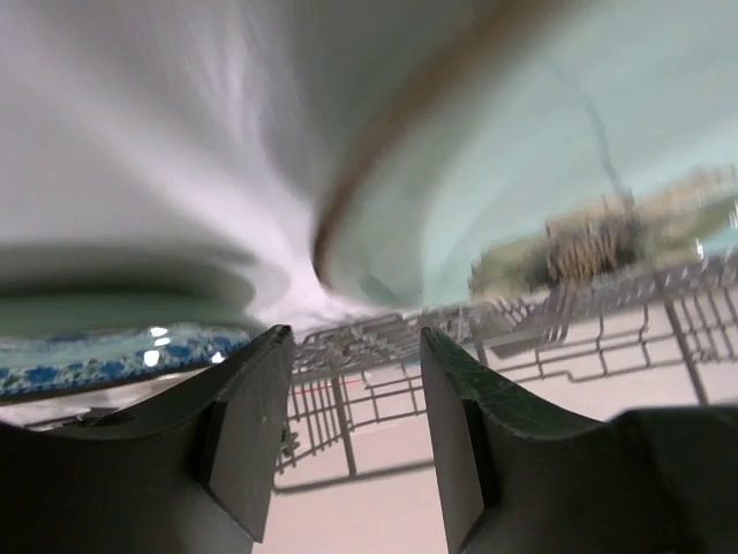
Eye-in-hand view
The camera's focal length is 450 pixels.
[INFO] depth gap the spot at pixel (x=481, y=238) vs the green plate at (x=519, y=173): 3.5 cm
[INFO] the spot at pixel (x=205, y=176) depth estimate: 8.2 cm
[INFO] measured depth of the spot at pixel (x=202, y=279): 14.1 cm
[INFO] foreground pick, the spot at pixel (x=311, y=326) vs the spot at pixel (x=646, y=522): the spot at pixel (x=646, y=522)
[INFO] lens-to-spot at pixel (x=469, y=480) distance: 7.8 cm
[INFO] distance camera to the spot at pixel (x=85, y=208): 8.4 cm
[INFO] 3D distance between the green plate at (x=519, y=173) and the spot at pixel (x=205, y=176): 6.6 cm
